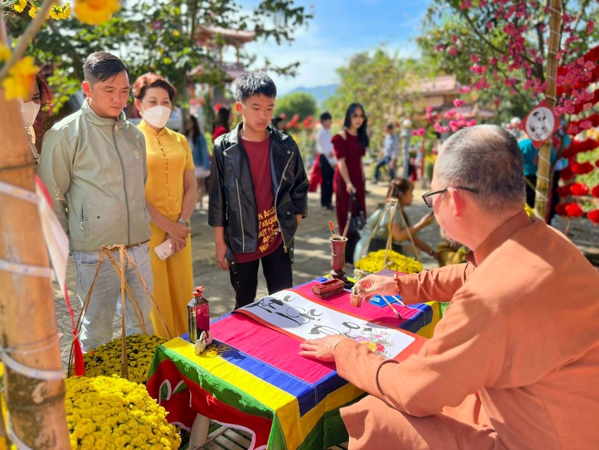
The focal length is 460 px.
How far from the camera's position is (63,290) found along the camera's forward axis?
4.05ft

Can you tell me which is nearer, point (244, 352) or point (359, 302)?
point (244, 352)

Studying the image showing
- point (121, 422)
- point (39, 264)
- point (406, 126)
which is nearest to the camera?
point (39, 264)

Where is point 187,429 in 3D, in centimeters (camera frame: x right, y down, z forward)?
(-57, 103, 234)

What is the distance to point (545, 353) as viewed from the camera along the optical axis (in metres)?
1.32

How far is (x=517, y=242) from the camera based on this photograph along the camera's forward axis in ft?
4.65

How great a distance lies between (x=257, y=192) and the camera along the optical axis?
3.18 metres

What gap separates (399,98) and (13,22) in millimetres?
12449

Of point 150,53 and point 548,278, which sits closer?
point 548,278

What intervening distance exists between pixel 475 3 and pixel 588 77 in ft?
7.08

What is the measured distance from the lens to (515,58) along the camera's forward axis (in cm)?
586

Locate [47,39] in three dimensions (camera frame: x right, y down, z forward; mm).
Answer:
(-3197, -2347, 5887)

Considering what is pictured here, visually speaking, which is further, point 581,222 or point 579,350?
point 581,222

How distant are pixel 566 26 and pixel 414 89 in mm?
11658

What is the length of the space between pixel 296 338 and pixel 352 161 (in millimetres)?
3548

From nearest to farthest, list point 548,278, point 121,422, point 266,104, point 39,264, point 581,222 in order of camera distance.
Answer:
point 39,264, point 548,278, point 121,422, point 266,104, point 581,222

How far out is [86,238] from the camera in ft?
8.36

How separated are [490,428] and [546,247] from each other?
0.66 m

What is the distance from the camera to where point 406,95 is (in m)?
16.2

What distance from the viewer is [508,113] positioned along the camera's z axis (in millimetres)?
23953

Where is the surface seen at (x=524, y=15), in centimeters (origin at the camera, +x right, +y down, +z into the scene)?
(276, -257, 569)

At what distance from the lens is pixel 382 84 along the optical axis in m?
16.2

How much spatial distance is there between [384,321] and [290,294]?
0.58 metres
